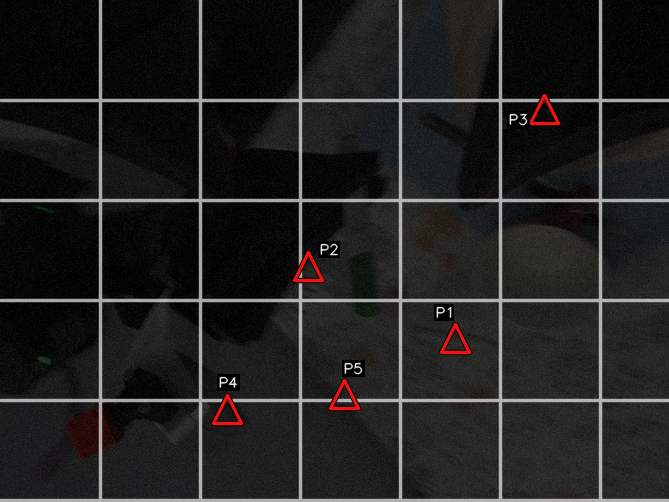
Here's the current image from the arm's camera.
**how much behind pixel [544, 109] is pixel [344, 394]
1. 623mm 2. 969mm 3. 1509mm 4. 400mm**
1

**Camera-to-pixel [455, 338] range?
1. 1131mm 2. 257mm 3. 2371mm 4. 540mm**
4

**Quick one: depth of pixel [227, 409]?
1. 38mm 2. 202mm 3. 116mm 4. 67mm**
2

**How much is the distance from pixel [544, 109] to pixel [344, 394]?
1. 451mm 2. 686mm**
2

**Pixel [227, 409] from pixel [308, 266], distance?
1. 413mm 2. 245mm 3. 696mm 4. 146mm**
1

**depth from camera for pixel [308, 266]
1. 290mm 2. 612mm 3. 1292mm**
2

